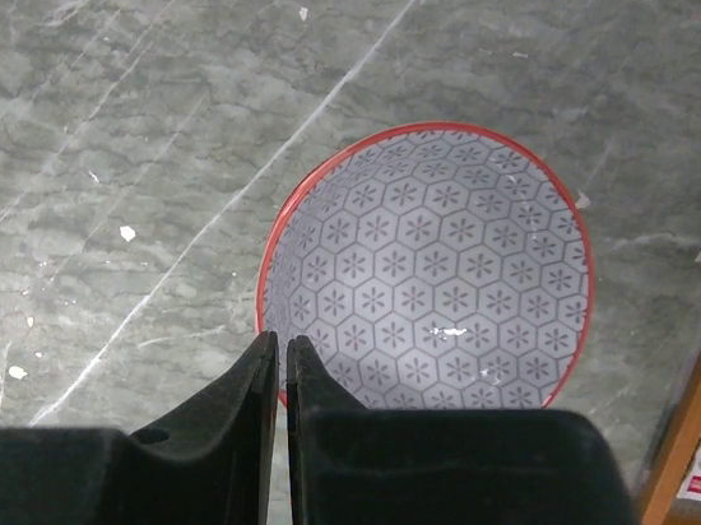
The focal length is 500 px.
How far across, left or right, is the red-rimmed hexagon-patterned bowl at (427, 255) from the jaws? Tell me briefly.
Just about 0.049 meters right.
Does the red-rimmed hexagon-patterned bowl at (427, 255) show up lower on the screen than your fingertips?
No.
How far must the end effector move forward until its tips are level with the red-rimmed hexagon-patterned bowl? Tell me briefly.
Something like 0.043 meters.
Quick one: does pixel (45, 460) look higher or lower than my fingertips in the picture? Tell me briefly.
In the picture, pixel (45, 460) appears lower than the fingertips.
